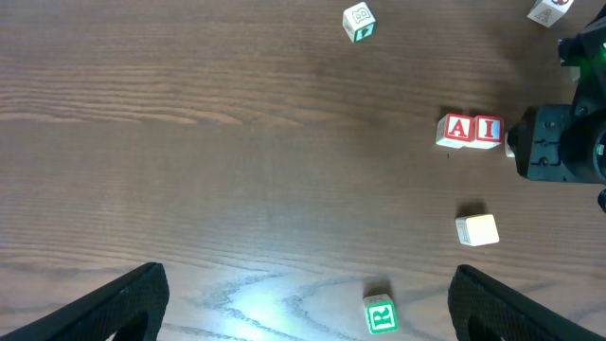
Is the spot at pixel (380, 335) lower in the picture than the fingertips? Yes
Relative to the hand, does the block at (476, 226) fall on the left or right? Right
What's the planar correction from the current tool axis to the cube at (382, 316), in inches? 3.1 inches to the right, 8.0 inches down
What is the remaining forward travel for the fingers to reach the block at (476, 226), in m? 0.198 meters
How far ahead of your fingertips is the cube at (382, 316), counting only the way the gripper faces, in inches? 5.8 inches
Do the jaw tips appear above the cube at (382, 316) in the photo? Yes
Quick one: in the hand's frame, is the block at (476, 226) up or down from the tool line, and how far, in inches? 5.0 inches down
